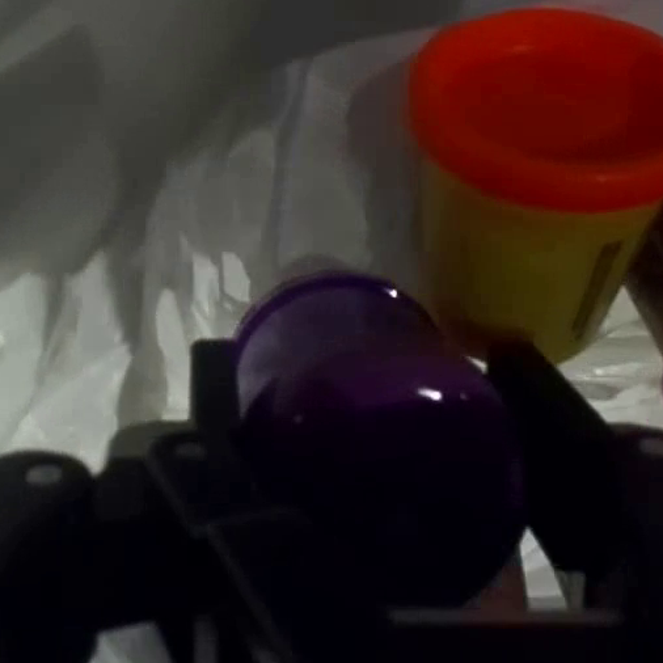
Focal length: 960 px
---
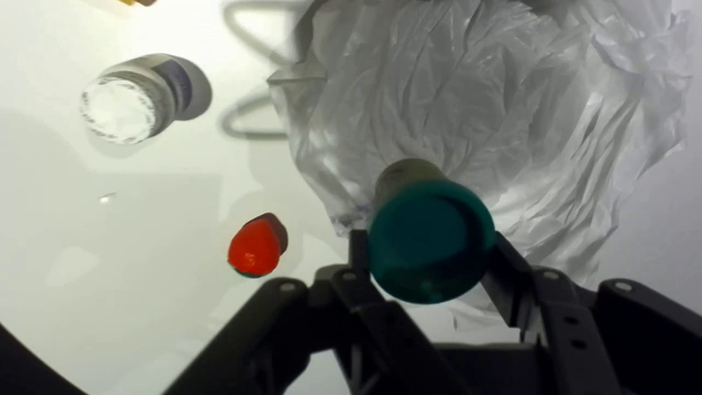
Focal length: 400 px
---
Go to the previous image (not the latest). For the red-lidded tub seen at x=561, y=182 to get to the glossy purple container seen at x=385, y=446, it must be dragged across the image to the left.
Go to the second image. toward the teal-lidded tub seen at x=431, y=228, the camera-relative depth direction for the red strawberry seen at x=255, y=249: closer
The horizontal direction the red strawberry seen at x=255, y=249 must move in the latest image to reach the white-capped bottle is left.
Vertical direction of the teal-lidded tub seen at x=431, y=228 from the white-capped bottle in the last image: down
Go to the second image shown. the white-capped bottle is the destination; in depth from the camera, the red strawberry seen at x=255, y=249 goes closer
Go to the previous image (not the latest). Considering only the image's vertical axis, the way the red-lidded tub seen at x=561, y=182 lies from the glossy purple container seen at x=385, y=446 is up.
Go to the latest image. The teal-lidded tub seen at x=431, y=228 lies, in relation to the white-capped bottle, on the right side of it in the image.
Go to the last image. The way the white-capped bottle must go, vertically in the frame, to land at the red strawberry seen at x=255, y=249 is down.
